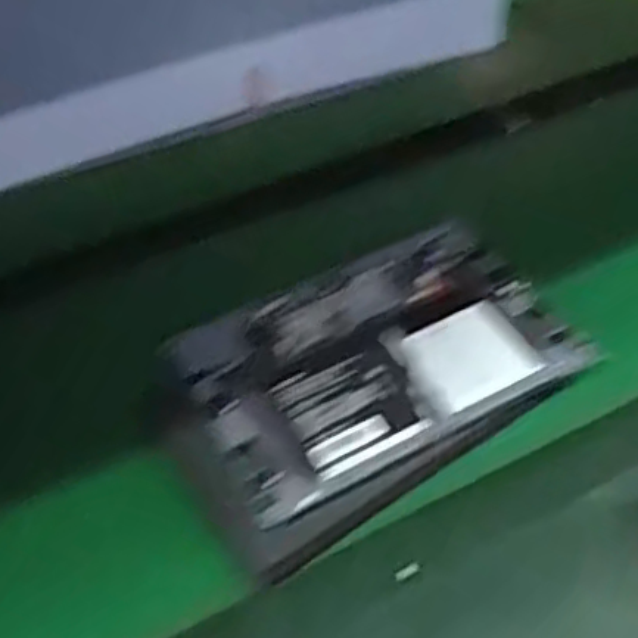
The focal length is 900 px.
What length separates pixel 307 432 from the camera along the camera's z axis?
59.8cm

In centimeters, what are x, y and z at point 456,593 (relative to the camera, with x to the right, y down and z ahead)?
(8.1, 15.5, 54.7)

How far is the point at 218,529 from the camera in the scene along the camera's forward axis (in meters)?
0.567

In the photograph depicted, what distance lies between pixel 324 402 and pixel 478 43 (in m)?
0.357

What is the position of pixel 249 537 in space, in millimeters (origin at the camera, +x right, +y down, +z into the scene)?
(-40, 126, 562)

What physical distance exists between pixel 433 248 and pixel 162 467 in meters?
0.265

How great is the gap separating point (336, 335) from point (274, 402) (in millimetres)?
72

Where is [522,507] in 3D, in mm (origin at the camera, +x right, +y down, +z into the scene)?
(127, 113, 575)

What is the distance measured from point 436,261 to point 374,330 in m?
0.083

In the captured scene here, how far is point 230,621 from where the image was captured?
0.543 meters

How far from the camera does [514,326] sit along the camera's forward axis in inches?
25.55

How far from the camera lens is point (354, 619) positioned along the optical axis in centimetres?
54.3

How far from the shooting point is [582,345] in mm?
634

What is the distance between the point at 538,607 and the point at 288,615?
0.143 metres

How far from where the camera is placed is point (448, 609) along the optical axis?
54.3cm

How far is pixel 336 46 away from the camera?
691mm

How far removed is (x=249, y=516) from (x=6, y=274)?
0.414 metres

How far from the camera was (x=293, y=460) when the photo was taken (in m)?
0.590
